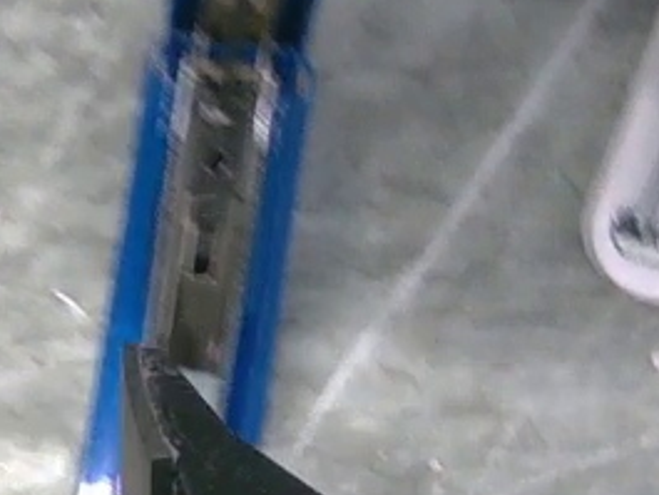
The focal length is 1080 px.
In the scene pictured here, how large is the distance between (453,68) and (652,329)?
64 mm

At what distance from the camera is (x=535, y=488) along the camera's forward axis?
0.758ft

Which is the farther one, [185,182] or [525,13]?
[525,13]

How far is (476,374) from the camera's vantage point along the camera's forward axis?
227 mm

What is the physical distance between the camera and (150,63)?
212 mm

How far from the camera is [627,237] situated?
0.709 ft

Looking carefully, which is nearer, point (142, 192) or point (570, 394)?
point (142, 192)

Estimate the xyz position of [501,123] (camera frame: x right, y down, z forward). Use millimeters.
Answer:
(31, -24, 221)

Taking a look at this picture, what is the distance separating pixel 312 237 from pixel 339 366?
0.03 m

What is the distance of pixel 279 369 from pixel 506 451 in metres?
0.05

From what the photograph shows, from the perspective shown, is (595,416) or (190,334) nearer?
(190,334)

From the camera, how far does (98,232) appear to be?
217mm

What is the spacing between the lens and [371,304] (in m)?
0.22

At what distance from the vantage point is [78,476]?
0.22 m

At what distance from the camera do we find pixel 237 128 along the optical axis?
0.19 metres

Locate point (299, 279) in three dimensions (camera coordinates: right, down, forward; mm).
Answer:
(-7, 6, 221)

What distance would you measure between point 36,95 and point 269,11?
6.2cm

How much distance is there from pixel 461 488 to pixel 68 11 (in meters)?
0.12

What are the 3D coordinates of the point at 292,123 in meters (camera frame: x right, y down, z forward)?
(-0.007, -0.022, 0.196)

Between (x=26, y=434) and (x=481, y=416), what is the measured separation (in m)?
0.09

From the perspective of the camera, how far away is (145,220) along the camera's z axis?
0.672ft
